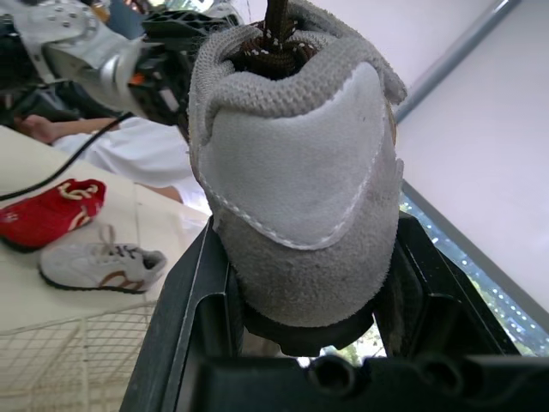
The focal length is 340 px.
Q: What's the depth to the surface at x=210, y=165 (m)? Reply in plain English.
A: Its depth is about 0.064 metres.
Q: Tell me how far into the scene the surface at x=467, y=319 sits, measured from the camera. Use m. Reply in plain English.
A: 0.060 metres from the camera.
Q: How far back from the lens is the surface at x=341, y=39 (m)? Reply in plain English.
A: Maybe 0.062 metres.
